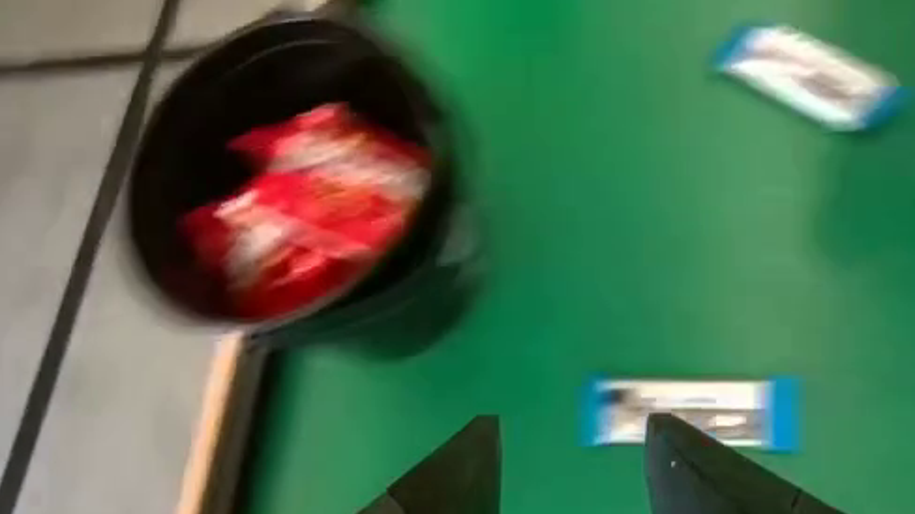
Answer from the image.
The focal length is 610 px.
### Should the end effector go left or right so it's aligned with the black bucket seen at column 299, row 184? Format: JSON
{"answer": "left"}

### What is the remaining forward travel for the fingers to reach the black bucket, in cm? Format: JSON
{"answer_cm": 15.6}

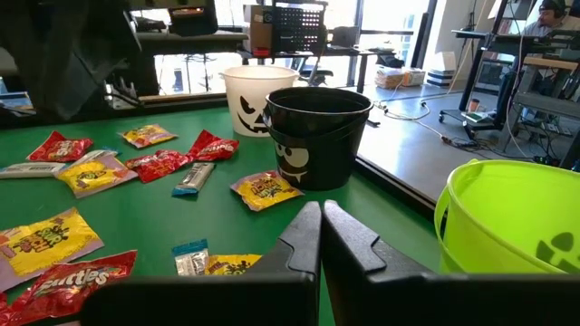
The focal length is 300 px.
### What is the remaining forward travel for the fingers to reach the black bucket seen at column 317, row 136, in cm? Format: JSON
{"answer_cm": 25.1}

